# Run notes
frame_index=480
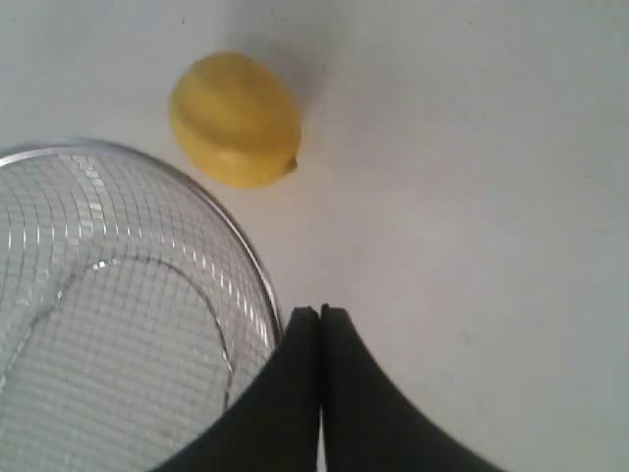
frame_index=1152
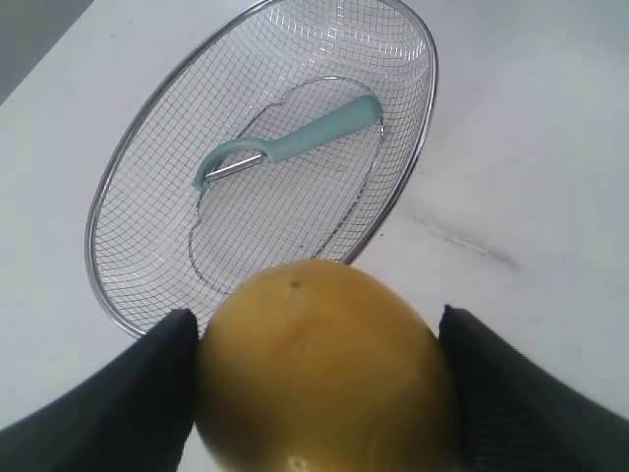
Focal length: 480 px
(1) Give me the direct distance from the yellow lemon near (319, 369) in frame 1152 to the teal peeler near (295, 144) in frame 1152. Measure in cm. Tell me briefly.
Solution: roughly 32.1 centimeters
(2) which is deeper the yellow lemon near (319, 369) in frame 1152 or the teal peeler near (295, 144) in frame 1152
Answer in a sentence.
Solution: The teal peeler is farther.
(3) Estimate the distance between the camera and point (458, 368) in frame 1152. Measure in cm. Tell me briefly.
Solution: Looks like 10.4 centimeters.
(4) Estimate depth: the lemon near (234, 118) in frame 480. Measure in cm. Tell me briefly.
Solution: Maybe 20.6 centimeters.
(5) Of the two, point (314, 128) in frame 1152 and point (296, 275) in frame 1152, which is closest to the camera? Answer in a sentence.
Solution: The closer one is point (296, 275) in frame 1152.
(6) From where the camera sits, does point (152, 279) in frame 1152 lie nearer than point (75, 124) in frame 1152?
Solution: Yes
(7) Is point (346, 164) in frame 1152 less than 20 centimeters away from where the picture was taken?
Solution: No
